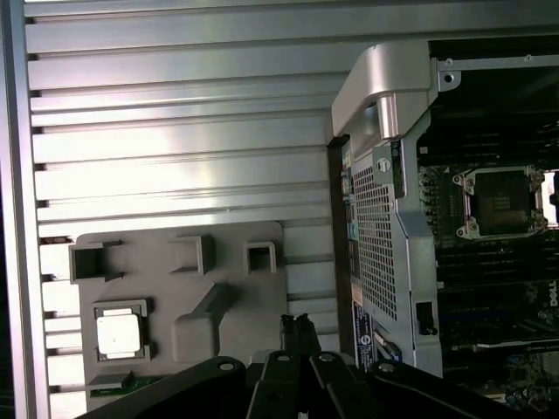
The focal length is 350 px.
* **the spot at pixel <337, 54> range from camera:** 14.8 inches.
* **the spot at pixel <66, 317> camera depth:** 14.6 inches.
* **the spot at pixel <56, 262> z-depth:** 14.5 inches.
